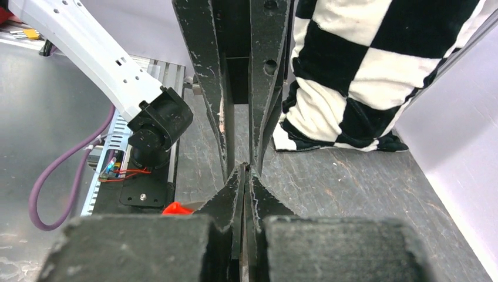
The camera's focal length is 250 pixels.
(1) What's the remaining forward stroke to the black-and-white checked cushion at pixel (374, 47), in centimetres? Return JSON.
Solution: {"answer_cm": 34.3}
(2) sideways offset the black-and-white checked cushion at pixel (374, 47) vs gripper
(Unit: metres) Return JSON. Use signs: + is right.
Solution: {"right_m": 0.233}
